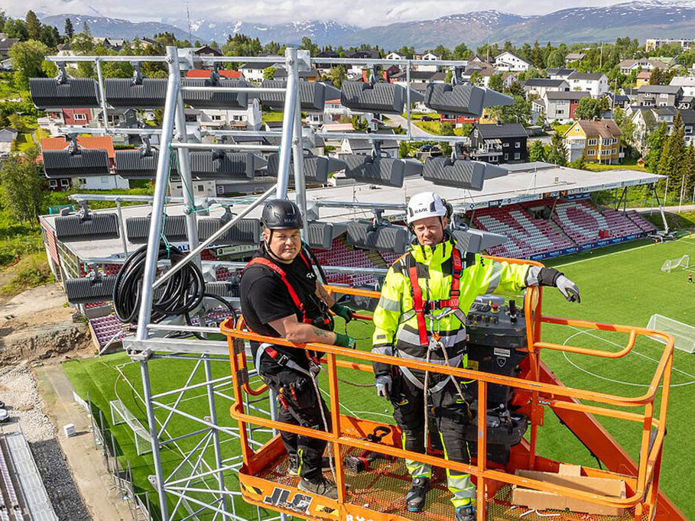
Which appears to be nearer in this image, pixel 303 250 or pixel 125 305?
pixel 303 250

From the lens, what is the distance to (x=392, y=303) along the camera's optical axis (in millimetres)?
5337

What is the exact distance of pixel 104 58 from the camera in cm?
880

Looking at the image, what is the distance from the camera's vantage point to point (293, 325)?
5.36 m

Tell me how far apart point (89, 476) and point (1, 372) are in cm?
951

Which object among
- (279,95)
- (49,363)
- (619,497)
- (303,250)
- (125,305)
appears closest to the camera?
(619,497)

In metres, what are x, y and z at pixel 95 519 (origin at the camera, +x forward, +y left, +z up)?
(15.11, 6.26, -6.46)

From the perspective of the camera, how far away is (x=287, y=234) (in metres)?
5.57

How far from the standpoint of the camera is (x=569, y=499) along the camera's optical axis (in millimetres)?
5161

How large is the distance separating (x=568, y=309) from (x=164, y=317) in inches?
963

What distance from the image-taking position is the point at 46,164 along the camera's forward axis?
1167 cm

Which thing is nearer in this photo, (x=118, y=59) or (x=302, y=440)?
(x=302, y=440)

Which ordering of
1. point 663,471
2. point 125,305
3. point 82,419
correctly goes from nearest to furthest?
point 125,305
point 663,471
point 82,419

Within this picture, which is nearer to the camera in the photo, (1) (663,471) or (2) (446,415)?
(2) (446,415)

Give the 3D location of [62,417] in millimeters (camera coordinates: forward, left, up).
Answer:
(20190, 9431, -5212)

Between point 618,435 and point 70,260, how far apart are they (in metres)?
24.7

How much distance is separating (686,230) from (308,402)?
44377 millimetres

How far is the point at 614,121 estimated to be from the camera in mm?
64525

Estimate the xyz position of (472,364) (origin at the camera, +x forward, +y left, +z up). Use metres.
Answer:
(5.67, -1.21, -1.01)

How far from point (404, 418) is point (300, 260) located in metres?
1.85

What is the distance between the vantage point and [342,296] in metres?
7.78

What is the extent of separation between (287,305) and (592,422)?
347cm

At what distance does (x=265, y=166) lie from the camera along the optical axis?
11.7 m
